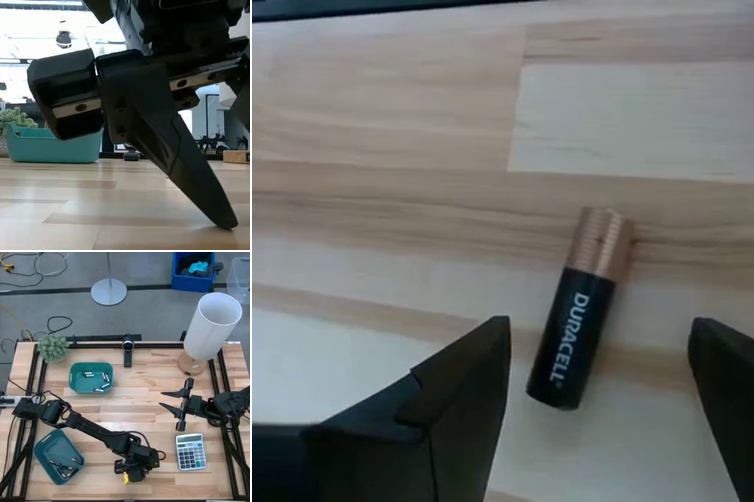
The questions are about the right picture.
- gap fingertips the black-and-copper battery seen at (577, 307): 1 centimeter
